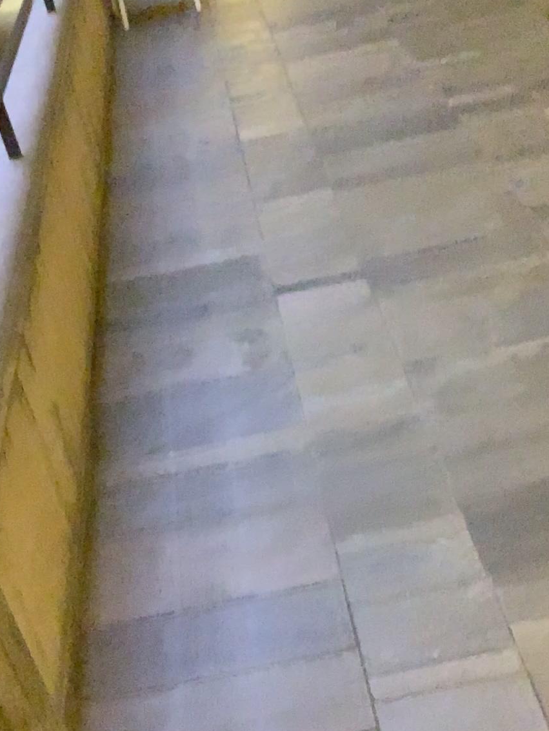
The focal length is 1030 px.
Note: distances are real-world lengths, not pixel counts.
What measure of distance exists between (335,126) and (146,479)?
2450 mm

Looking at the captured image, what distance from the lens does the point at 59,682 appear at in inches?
79.7

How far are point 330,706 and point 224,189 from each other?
2667mm

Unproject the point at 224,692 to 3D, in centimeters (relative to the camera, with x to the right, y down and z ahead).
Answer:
(-10, 66, 204)

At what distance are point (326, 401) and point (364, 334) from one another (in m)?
0.35

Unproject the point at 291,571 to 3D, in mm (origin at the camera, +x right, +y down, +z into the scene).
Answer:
(40, 467, 2305)

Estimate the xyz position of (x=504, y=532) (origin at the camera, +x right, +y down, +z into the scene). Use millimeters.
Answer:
(518, 376, 2288)

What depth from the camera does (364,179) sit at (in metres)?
4.09

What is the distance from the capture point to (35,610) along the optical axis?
6.33 ft

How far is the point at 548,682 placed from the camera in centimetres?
191

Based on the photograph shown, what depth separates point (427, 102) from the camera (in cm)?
470

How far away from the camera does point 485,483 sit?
244cm

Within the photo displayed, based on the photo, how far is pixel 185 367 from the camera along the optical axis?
3113 mm

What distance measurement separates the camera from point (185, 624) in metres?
2.22

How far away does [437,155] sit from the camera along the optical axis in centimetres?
418

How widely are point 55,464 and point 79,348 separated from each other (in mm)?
447

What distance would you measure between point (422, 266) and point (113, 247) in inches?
46.8
